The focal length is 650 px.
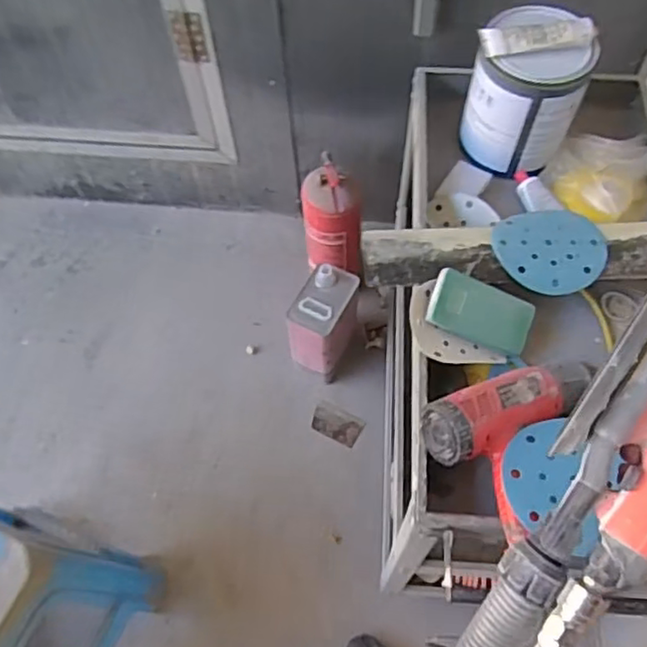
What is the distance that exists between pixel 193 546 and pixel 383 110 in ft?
3.270

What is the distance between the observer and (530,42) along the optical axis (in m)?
0.829

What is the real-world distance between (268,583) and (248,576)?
0.045 meters

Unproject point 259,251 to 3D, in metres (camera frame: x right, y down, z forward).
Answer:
(-0.162, -0.184, 1.643)

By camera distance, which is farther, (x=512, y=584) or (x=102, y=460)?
(x=102, y=460)

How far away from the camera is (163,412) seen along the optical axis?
1510 mm

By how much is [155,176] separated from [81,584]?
97.1 cm

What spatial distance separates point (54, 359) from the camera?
156.1 cm

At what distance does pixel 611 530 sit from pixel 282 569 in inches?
40.78

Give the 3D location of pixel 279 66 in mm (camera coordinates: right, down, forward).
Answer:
(-89, -521, 1308)

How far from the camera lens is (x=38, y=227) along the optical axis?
67.72 inches

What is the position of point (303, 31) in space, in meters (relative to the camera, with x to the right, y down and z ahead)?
(-0.039, -0.561, 1.239)

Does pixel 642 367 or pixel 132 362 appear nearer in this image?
pixel 642 367

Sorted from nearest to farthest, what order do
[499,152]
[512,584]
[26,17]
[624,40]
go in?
[512,584], [499,152], [624,40], [26,17]

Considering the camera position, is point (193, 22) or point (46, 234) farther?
point (46, 234)

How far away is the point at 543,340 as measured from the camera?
837mm

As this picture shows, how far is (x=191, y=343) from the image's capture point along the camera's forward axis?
5.213 ft

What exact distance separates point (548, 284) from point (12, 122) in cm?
130.3

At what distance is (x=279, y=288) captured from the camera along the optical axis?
1611 mm

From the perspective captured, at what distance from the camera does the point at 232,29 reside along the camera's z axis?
1.238 meters

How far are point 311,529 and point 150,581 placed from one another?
34.1 centimetres

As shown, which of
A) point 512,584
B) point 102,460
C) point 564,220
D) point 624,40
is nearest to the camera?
point 512,584

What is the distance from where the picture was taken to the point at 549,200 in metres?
0.916
